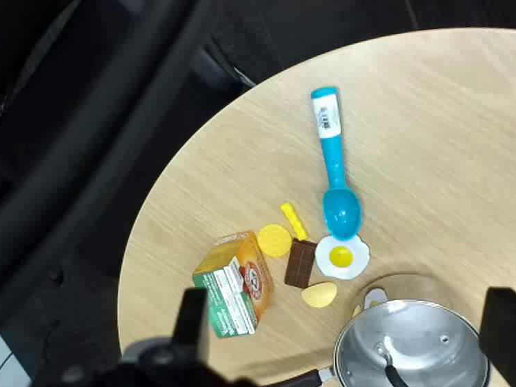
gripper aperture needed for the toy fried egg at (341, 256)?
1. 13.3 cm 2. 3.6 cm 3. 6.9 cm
3
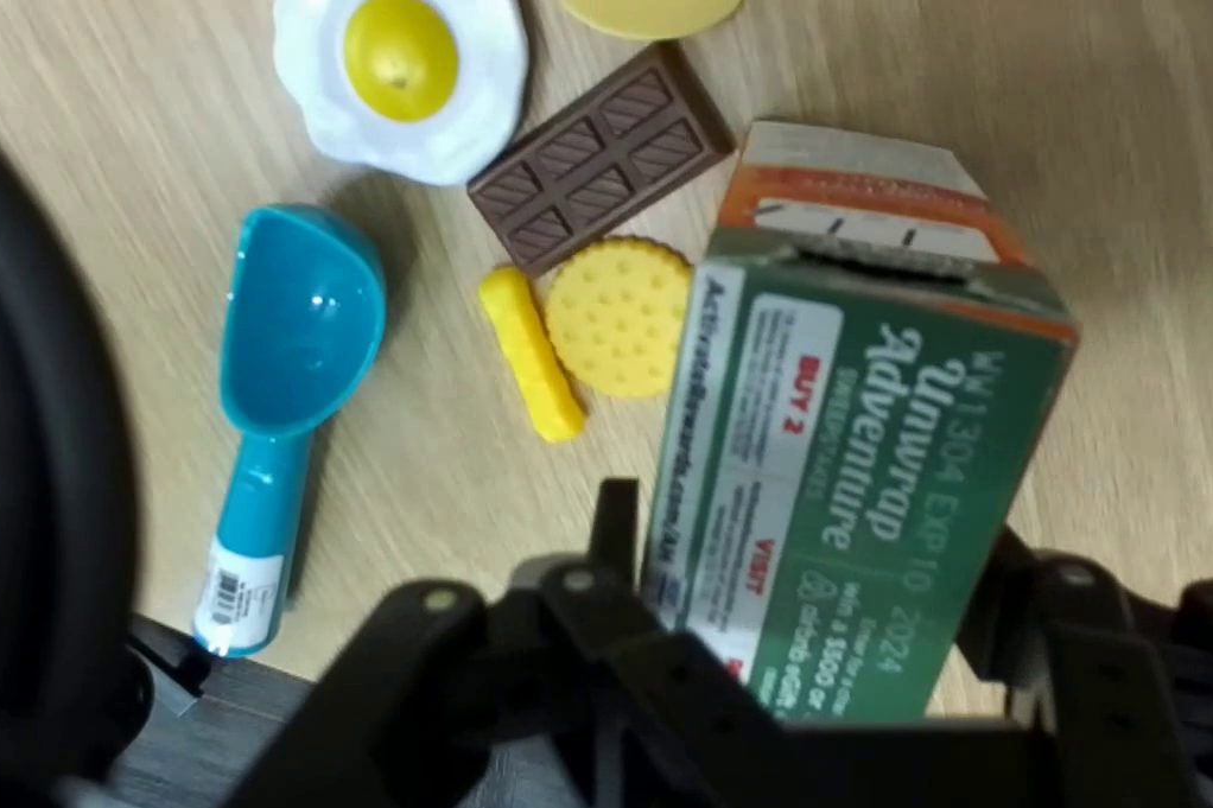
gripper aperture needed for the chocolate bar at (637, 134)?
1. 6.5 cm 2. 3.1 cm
2
